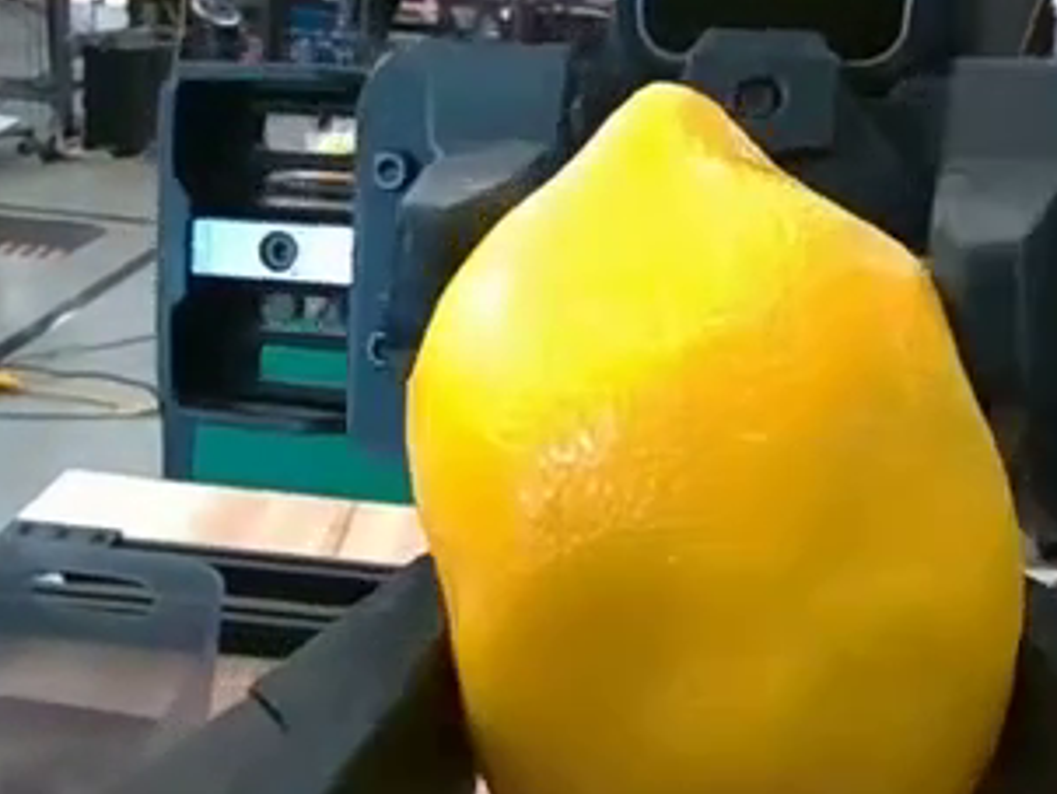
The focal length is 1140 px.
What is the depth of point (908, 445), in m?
0.08
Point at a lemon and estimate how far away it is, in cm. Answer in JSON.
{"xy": [712, 491], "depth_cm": 7.5}
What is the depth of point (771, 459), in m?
0.07
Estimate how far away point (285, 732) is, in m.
0.07
